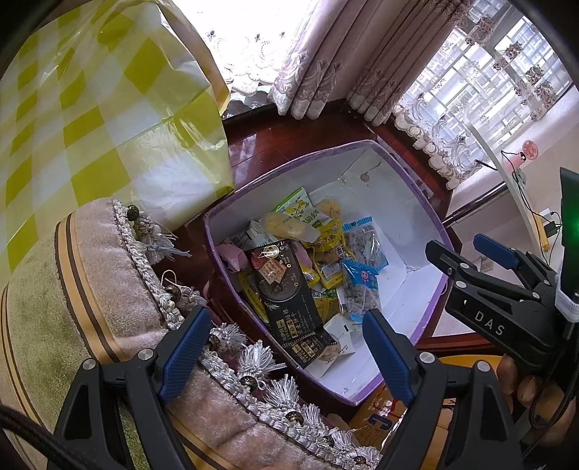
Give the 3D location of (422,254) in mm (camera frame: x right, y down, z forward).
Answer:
(246, 10, 345)

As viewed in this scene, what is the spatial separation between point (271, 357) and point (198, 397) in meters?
0.071

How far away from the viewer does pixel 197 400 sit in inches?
2.83

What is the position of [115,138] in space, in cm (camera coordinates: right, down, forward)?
(-16.9, -11.0, 15.2)

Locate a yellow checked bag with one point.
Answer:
(109, 119)

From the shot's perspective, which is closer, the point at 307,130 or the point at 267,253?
the point at 267,253

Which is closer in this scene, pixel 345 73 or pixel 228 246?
pixel 228 246

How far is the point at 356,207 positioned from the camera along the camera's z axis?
39.0 cm

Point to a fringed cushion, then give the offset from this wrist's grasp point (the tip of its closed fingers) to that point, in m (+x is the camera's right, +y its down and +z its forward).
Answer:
(109, 307), offset (-0.076, -0.009, -0.059)

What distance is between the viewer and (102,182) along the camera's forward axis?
138 millimetres

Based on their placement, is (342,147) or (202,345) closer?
(202,345)

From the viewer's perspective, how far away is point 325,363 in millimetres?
258

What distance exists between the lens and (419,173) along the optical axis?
144.0 cm

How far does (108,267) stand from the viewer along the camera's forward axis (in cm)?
8.2

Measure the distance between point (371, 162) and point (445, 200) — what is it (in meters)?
1.508

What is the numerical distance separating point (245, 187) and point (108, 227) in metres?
0.132

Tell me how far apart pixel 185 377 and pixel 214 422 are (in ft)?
0.079

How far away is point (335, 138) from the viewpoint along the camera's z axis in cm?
124.9

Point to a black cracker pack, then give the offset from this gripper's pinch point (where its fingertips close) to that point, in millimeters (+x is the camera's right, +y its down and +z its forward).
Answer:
(286, 289), offset (1, 11, 118)

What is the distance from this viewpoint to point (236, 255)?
23.8 centimetres
